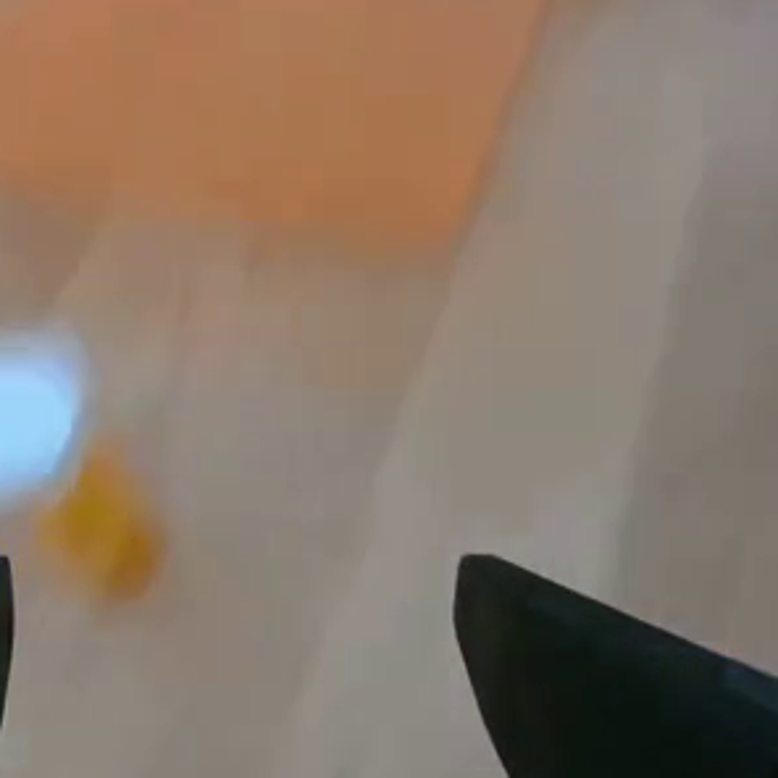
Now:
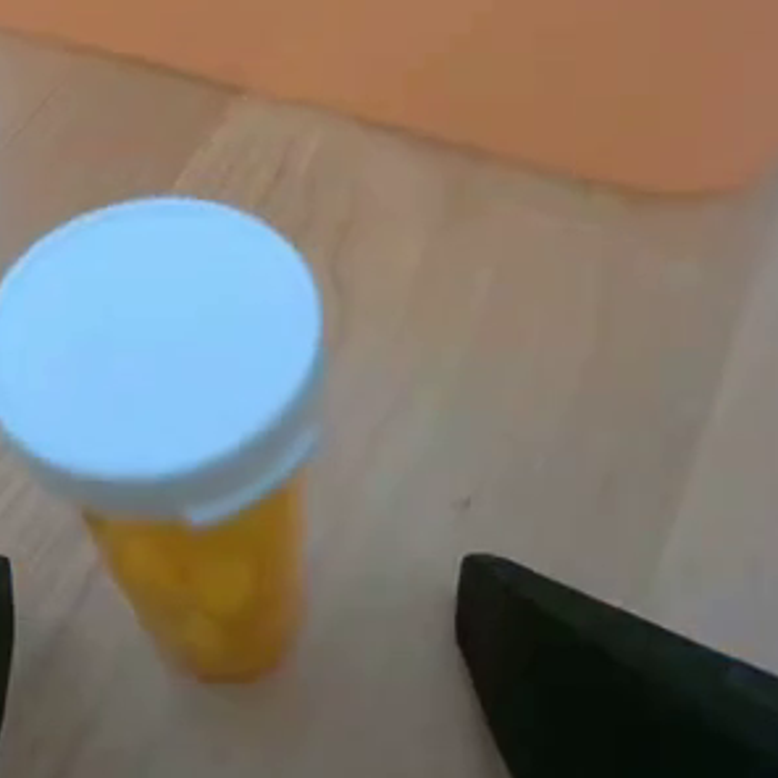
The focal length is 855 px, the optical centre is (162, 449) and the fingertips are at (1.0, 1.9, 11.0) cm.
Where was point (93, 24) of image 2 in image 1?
[3, 169]
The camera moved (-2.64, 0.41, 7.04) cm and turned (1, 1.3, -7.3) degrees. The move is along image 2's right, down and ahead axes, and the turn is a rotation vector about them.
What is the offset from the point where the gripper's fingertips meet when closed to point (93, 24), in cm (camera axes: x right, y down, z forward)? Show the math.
Match in image 1: (3, 169)
Lens distortion: small
Corrected for the turn = (3, 169) rotated by (-1, -1.3, 7.3) degrees = (20, 165)
Parallax in y = 165 - 24 = 141 px
Pixels from centre = 165 - 449 = -284 px
Depth = (focal length * move down - pixels from centre * move ahead) / parallax = (855 * 0.41 - (-284) * 7.04) / 141 = (350.55 - (-1999.36)) / 141 = 2349.91 / 141 = 16.7 cm
Right of the camera = (x - centre x) * depth / focal length = (93 - 162) * 16.7 / 855 = -1.3 cm
Down from the camera = (y - centre y) * depth / focal length = (24 - 449) * 16.7 / 855 = -8.3 cm
From the fingertips = (right, down, depth) - fingertips = (-1.3, -8.3, 16.7) - (1.0, 1.9, 11.0) = (-2.3, -10.2, 5.7) cm
Would the fingertips close on that exact spot? no
